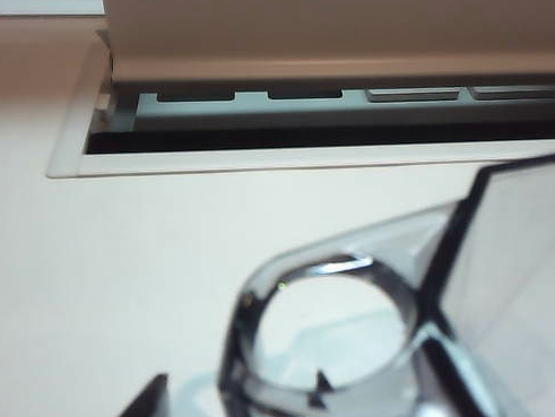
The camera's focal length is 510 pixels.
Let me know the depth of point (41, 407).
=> Point (41, 407) sits about 15.9 cm away.
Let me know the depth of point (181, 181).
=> Point (181, 181) sits about 23.1 cm away.
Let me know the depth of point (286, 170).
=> Point (286, 170) sits about 23.9 cm away.
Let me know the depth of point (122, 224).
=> Point (122, 224) sits about 21.2 cm away.
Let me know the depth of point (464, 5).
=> Point (464, 5) sits about 29.7 cm away.
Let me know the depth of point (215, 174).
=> Point (215, 174) sits about 23.5 cm away.
